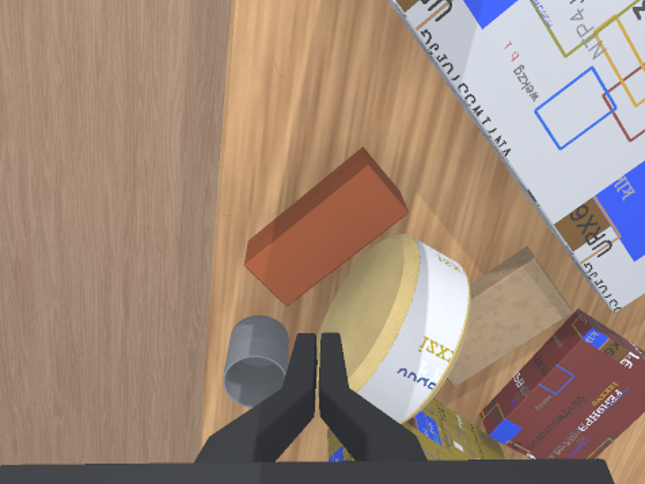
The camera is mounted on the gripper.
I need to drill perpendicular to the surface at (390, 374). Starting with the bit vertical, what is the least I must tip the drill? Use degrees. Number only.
5
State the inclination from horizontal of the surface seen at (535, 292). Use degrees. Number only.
0
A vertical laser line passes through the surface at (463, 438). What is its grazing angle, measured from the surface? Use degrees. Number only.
0
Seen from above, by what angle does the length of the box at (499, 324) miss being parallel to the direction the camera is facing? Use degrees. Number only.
55
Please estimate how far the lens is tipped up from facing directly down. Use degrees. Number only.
24
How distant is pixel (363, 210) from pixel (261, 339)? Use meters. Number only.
0.08
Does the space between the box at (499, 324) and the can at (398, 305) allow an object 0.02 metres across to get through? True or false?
False.
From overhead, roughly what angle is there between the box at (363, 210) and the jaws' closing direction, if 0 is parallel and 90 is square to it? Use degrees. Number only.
39
